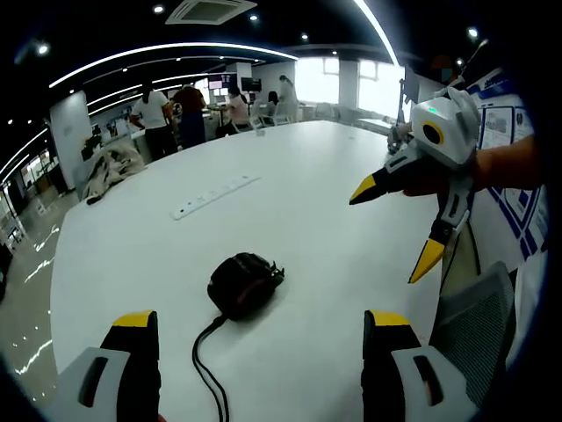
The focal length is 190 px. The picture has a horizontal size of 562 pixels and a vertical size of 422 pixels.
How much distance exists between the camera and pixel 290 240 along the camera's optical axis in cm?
35.9

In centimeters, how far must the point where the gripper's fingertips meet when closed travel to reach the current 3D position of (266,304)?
15.4

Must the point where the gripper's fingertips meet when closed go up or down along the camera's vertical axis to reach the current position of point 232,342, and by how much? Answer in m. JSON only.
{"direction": "down", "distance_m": 0.102}

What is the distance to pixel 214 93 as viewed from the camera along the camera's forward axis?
292.7cm

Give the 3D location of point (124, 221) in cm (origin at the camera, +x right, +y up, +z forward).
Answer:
(-41.3, 0.2, 41.6)

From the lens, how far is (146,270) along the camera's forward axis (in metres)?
0.297

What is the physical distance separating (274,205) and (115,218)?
19.17 inches

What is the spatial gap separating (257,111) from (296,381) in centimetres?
361.1

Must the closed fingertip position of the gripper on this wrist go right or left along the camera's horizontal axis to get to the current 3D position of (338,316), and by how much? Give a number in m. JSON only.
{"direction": "right", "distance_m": 0.098}

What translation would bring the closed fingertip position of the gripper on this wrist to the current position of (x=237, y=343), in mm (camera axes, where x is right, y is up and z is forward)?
(-46, -102, 94)

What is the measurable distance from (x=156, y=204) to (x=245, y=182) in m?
0.277

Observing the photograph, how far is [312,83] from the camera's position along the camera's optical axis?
438.7cm

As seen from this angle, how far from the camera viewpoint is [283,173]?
600 millimetres

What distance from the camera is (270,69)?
4.970 m

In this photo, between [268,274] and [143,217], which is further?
[143,217]

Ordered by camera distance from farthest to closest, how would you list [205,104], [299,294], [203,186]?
1. [205,104]
2. [203,186]
3. [299,294]

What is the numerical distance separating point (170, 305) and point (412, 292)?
0.415 meters

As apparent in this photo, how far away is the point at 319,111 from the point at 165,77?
5.187 m

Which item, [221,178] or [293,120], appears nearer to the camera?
[221,178]

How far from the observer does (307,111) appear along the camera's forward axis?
422.2 centimetres

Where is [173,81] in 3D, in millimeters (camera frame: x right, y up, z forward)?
(-3322, 4910, 4436)

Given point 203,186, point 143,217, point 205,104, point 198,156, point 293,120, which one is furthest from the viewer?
point 293,120

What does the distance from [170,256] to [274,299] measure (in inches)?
8.51

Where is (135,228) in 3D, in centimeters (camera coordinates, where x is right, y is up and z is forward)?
(-34.5, -1.4, 39.3)

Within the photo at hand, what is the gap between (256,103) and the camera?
2834mm

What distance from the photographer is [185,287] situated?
0.901 feet
